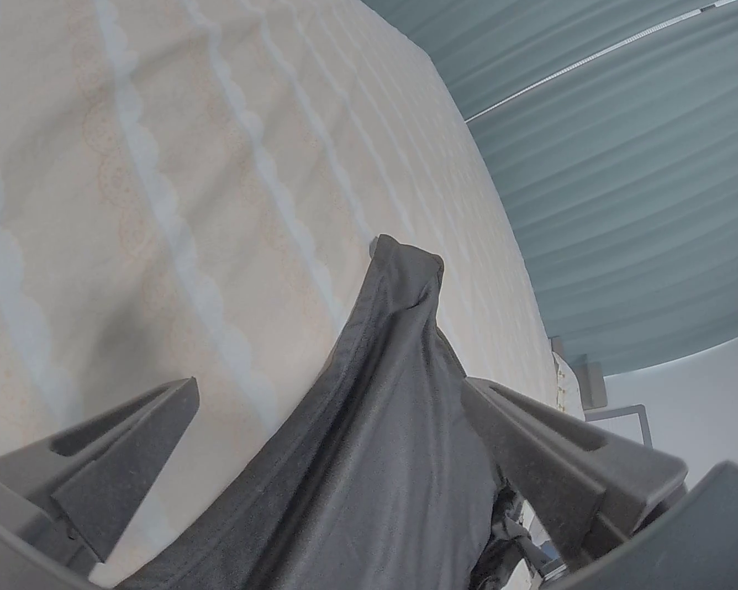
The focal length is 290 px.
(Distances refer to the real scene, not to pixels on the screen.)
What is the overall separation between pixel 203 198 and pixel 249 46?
157 millimetres

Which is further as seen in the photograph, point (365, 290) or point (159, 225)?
point (365, 290)

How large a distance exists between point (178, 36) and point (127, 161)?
0.359 feet

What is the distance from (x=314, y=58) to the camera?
0.234 metres

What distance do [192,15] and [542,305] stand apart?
1819mm

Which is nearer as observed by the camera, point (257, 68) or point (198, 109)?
point (198, 109)

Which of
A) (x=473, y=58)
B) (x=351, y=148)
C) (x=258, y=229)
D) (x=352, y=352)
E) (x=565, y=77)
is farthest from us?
(x=473, y=58)

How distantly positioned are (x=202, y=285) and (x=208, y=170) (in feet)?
0.212

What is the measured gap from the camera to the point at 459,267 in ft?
1.314

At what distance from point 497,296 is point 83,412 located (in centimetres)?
61.1

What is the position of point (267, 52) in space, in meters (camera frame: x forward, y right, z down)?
(0.179, -0.082, -0.205)

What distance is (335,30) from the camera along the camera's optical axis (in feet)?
0.977

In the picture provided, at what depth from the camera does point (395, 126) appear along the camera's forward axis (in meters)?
0.353

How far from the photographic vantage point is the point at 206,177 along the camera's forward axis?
12.8 cm

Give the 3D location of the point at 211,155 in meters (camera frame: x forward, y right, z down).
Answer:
(0.131, -0.087, -0.076)

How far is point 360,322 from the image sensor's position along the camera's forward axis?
201 millimetres

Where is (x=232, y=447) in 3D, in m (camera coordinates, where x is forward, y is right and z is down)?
(0.117, -0.060, 0.073)

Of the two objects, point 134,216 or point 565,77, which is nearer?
point 134,216

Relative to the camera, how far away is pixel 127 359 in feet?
0.292

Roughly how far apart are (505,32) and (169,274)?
1.599 m

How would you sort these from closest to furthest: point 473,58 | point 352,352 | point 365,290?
point 352,352 → point 365,290 → point 473,58

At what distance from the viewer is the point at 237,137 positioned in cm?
14.7

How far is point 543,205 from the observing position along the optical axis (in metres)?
1.272
